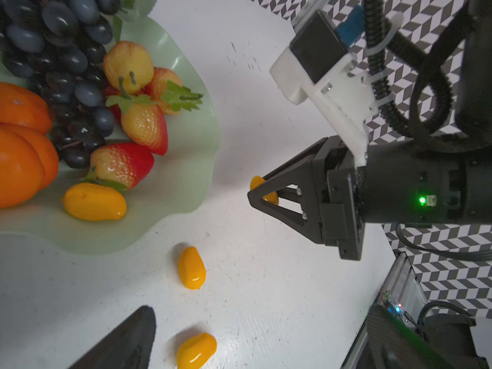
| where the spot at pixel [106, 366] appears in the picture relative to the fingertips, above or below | below |
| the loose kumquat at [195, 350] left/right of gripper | left |
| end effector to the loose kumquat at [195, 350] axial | 0.05 m |
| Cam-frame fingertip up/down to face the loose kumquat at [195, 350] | down |
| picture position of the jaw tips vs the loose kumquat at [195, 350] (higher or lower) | higher |
